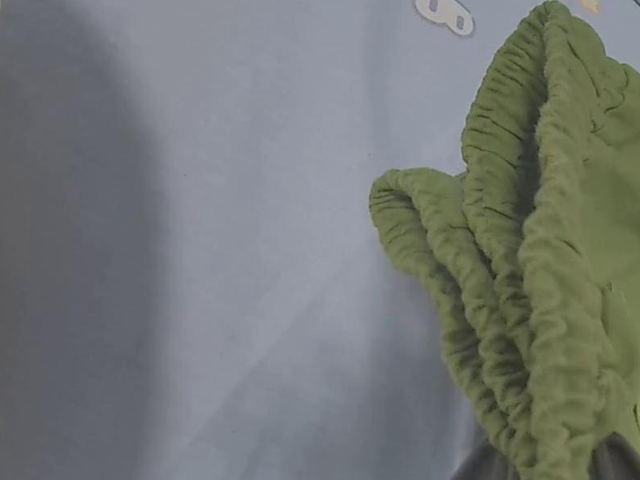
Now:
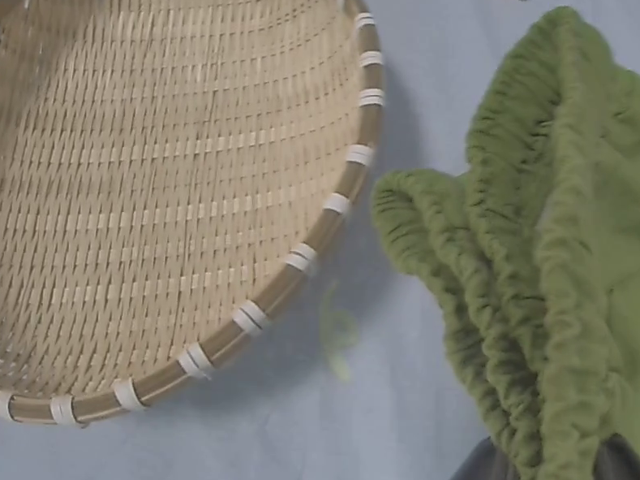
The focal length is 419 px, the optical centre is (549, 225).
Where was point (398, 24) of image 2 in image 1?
[206, 36]
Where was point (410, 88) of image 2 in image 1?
[173, 190]
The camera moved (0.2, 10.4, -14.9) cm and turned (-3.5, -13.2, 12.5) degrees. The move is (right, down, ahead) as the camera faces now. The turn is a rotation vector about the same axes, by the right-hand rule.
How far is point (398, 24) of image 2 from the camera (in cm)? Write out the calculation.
Match in image 1: (206, 36)
Lens distortion: too large to triangulate
Estimated depth ≈ 30.5 cm
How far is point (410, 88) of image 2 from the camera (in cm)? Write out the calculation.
Match in image 1: (173, 190)
Lens distortion: too large to triangulate
Estimated depth ≈ 28.7 cm
